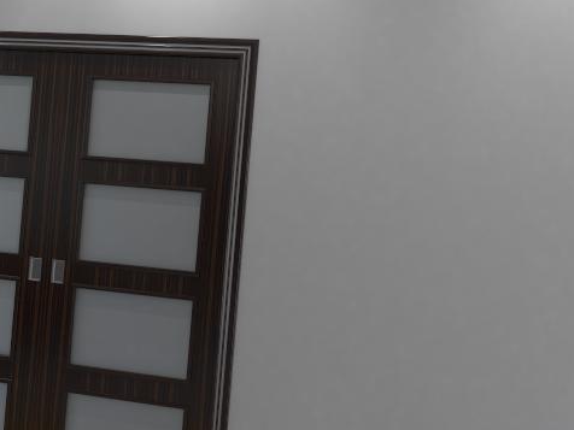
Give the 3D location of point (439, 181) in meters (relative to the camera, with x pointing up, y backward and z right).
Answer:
(0.13, -4.15, 0.58)

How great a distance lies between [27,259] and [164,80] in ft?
3.26

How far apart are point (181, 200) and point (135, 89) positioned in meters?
0.52

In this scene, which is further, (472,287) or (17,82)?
(17,82)

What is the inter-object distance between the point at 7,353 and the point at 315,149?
1.64 metres

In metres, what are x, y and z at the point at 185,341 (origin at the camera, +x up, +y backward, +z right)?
(-0.53, -4.44, -0.42)

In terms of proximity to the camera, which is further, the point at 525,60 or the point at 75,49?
the point at 75,49

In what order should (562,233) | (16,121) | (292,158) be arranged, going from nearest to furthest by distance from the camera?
1. (562,233)
2. (292,158)
3. (16,121)

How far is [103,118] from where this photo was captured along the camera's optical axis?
4.55 metres

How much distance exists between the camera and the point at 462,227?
4.13 m

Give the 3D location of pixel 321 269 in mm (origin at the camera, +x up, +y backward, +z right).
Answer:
(-215, -4262, 134)

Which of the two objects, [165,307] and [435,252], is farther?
[165,307]

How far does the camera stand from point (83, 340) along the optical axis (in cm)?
456

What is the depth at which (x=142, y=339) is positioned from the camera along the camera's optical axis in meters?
4.49

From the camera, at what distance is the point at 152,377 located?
4453 mm

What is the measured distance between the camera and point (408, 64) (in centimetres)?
418

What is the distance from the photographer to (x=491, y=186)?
4.10 m

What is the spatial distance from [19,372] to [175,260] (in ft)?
2.85

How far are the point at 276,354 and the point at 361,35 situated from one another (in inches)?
51.8

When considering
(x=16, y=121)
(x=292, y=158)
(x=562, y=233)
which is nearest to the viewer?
(x=562, y=233)

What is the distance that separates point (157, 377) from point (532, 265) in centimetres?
158

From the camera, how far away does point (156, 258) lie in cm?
448

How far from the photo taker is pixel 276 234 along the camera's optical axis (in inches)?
170
